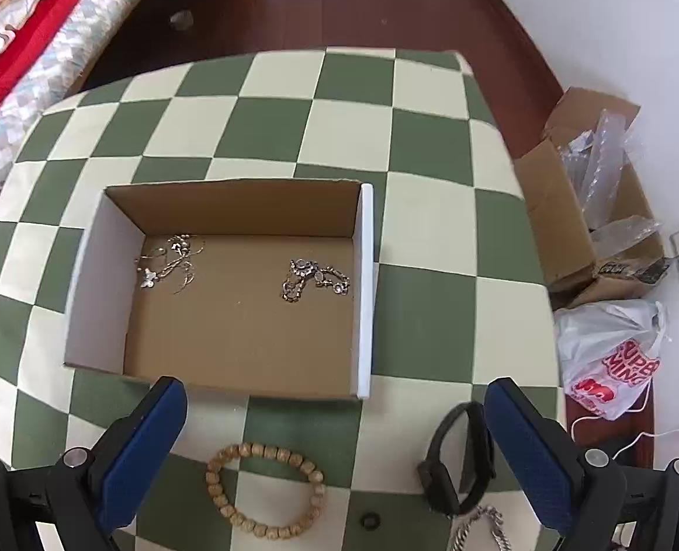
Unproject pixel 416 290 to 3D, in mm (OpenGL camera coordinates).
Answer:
(54, -10, -249)

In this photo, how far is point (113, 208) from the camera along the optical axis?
0.680 feet

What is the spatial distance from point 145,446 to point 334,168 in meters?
0.247

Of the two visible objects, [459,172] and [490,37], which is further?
[490,37]

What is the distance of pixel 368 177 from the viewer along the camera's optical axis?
0.278m

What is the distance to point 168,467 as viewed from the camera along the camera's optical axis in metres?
0.203

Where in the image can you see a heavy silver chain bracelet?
(481, 550)

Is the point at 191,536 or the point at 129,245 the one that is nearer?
the point at 191,536

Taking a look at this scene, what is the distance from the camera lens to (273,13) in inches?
40.60

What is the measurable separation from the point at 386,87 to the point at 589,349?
56.1 cm

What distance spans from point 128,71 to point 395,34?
2.985 feet

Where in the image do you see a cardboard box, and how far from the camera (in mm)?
(367,289), 175 mm

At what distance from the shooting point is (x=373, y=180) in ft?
0.910

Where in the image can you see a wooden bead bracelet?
[266,491]

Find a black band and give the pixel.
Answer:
(458, 459)

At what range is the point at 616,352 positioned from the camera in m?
0.489

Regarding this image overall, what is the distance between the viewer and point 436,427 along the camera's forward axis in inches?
8.57

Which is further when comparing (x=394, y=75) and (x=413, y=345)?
(x=394, y=75)

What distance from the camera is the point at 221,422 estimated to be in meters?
0.216

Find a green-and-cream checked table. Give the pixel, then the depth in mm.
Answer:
[430,72], 326 mm

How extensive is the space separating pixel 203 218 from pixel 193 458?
16.5cm

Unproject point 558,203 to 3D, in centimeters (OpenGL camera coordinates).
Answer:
(42.0, 13.7, -59.0)
